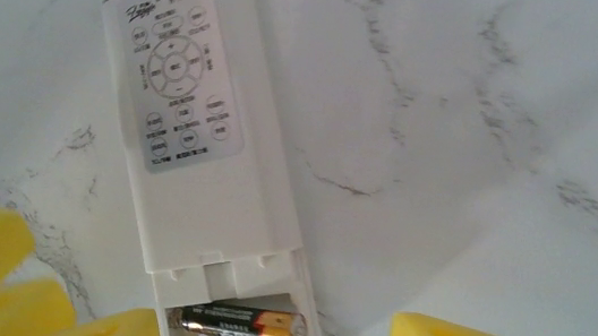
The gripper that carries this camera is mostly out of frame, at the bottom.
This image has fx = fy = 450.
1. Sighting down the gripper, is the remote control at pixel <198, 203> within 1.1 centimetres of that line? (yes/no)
no
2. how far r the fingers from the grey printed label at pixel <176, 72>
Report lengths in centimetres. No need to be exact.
9 centimetres
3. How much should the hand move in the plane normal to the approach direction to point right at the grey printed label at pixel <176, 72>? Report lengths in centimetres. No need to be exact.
3 centimetres left and 4 centimetres up
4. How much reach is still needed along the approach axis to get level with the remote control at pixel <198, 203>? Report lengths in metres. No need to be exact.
0.05 metres
